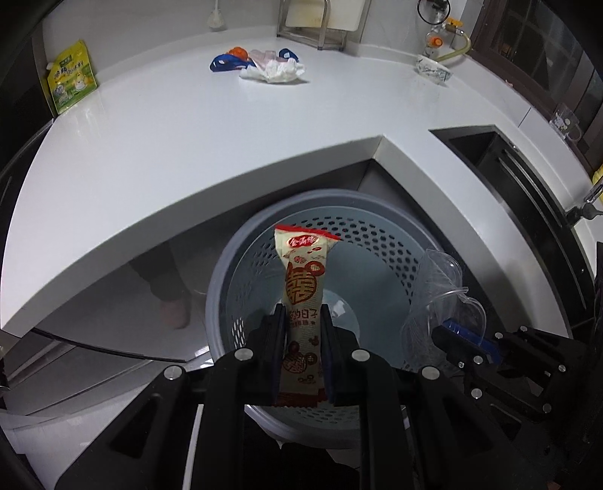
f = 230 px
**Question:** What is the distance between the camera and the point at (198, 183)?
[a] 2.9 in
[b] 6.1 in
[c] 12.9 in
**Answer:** [b] 6.1 in

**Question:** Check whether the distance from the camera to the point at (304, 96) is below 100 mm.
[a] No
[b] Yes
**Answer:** [a] No

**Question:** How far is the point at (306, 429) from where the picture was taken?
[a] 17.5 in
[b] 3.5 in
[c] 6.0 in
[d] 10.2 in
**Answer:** [c] 6.0 in

